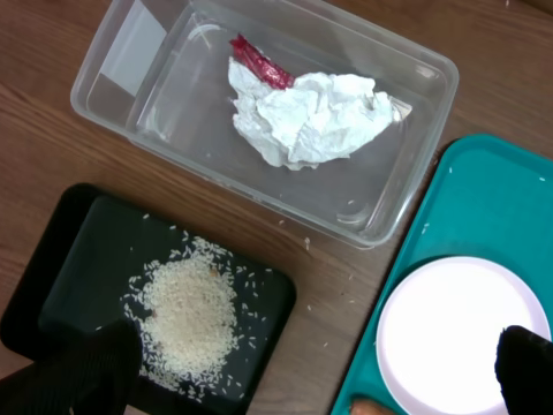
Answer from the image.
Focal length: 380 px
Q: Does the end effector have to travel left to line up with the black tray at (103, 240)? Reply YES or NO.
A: YES.
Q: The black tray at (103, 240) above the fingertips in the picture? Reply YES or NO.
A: YES.
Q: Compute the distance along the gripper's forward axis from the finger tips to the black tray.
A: Roughly 292mm.
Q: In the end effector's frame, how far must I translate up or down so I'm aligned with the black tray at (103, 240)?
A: Down by 146mm.
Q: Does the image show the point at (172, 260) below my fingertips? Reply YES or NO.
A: NO.
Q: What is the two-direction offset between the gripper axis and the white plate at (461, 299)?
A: Right by 157mm and down by 202mm.
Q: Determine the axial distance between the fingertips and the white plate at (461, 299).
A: Roughly 259mm.
